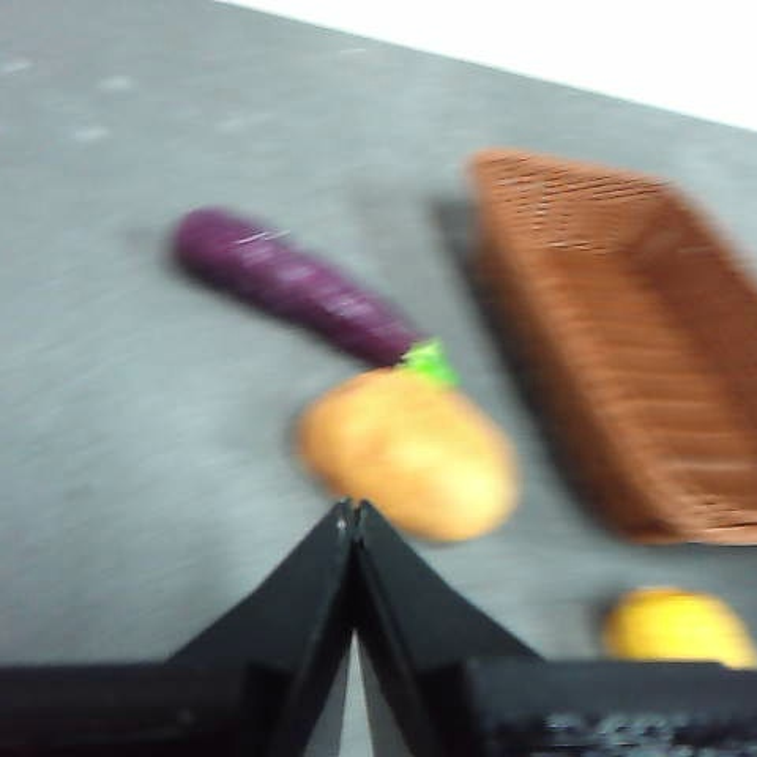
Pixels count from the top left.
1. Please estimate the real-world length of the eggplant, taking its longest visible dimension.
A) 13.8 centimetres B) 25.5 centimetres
A) 13.8 centimetres
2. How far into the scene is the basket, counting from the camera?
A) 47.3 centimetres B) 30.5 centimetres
A) 47.3 centimetres
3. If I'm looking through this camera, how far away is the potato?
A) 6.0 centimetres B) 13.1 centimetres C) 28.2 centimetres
C) 28.2 centimetres
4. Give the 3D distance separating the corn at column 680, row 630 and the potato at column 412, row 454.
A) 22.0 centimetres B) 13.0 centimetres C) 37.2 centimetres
B) 13.0 centimetres
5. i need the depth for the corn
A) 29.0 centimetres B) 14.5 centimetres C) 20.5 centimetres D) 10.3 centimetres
A) 29.0 centimetres
